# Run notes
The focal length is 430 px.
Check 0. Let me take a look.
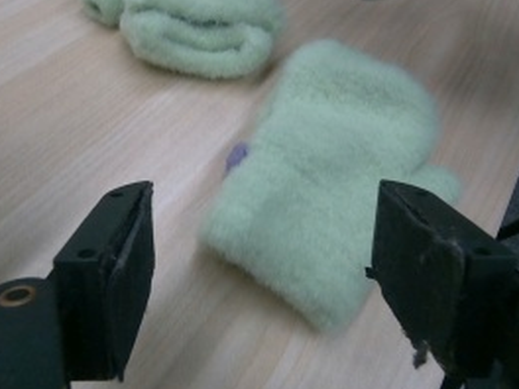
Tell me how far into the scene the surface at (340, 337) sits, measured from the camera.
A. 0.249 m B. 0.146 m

B. 0.146 m

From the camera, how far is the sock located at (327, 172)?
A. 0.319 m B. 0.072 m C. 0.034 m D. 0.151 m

D. 0.151 m

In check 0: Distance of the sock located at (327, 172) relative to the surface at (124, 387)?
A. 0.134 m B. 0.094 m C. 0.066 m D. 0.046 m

B. 0.094 m

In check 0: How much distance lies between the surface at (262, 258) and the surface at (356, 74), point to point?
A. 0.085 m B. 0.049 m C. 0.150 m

A. 0.085 m

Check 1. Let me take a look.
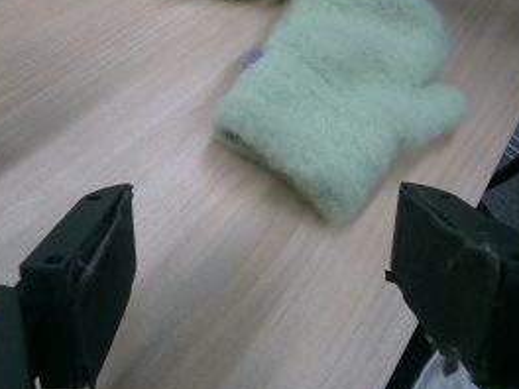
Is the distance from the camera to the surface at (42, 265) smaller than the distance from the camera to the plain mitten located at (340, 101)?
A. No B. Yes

B. Yes

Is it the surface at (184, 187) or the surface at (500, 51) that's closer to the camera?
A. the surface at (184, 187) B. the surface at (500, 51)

A. the surface at (184, 187)

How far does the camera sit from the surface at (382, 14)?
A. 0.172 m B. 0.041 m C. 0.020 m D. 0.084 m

A. 0.172 m

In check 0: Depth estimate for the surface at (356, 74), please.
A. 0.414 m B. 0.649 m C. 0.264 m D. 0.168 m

D. 0.168 m

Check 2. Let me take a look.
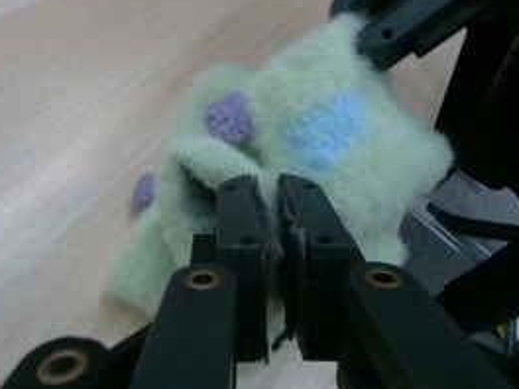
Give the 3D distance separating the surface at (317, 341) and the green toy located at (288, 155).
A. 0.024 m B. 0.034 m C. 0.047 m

C. 0.047 m

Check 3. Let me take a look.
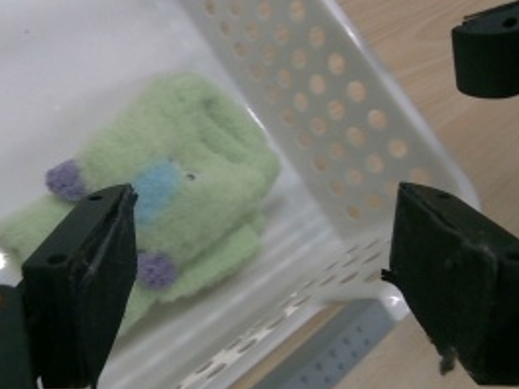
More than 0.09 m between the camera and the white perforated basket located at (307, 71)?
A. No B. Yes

B. Yes

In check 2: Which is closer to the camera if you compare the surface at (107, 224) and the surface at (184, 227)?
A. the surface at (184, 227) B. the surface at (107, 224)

A. the surface at (184, 227)

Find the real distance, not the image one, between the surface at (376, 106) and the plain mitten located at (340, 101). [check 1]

0.013 m

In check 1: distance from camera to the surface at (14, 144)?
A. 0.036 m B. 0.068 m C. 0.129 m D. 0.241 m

C. 0.129 m

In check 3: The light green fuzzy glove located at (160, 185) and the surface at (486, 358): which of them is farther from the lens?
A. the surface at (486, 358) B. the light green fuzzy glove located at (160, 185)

B. the light green fuzzy glove located at (160, 185)

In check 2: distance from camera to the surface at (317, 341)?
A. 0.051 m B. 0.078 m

B. 0.078 m

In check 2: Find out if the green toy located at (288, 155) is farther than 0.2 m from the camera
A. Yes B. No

B. No

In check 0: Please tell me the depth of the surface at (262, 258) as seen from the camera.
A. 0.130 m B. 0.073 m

A. 0.130 m

